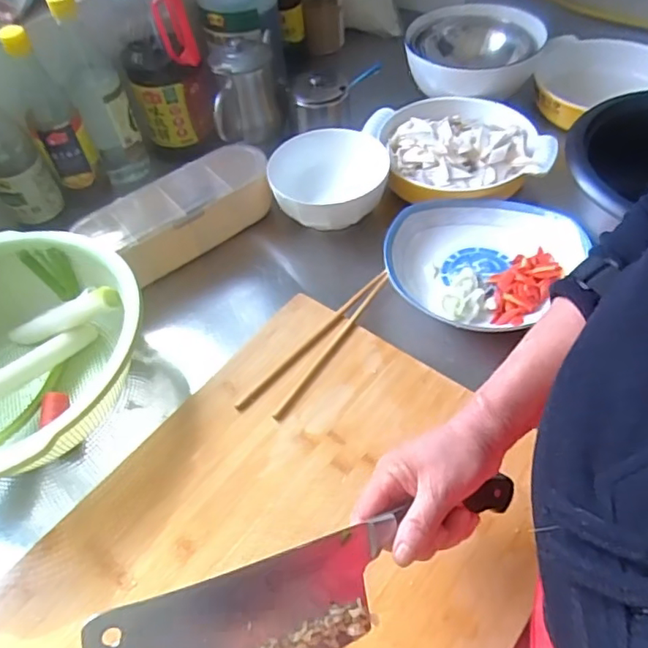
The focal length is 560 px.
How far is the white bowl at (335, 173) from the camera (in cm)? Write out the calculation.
Edge pixels: (266, 173), (388, 173)
Actual size ≈ 15.6 cm
Size in pixels = 388 − 266 = 122 px
Depth = focal length × actual size / size in pixels = 560 × 15.6 / 122 = 71.6 cm
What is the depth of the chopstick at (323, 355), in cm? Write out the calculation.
Edge pixels: (387, 276), (274, 419)
Actual size ≈ 19.2 cm
Size in pixels = √((387 − 274)² + (419 − 276)²) = 182 px
Depth = focal length × actual size / size in pixels = 560 × 19.2 / 182 = 59.1 cm
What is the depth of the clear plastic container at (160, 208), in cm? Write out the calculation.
Edge pixels: (97, 240), (261, 150)
Actual size ≈ 23.4 cm
Size in pixels = √((261 − 97)² + (240 − 150)²) = 187 px
Depth = focal length × actual size / size in pixels = 560 × 23.4 / 187 = 70.1 cm
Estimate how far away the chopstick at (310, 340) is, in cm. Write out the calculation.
Edge pixels: (236, 409), (385, 272)
Actual size ≈ 21.7 cm
Size in pixels = √((385 − 236)² + (409 − 272)²) = 202 px
Depth = focal length × actual size / size in pixels = 560 × 21.7 / 202 = 60.2 cm
